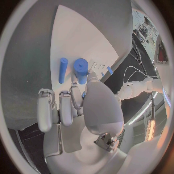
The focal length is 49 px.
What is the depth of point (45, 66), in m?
0.071
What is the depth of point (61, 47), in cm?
6.5
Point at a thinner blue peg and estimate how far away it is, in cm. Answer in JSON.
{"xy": [63, 70], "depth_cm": 8.4}
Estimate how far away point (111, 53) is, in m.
0.180
